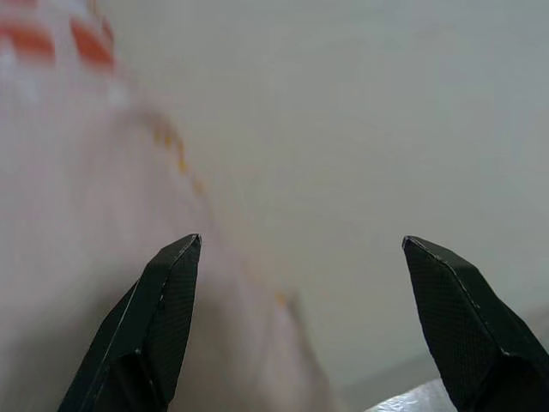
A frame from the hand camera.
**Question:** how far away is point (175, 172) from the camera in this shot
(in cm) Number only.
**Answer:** 24.5

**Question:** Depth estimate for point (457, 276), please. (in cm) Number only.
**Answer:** 8.3

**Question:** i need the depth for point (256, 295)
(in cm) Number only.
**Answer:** 21.0

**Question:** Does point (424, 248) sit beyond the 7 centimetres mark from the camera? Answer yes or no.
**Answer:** Yes.

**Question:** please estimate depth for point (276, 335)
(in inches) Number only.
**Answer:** 7.9

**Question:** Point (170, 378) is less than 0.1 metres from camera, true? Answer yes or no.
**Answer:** Yes.

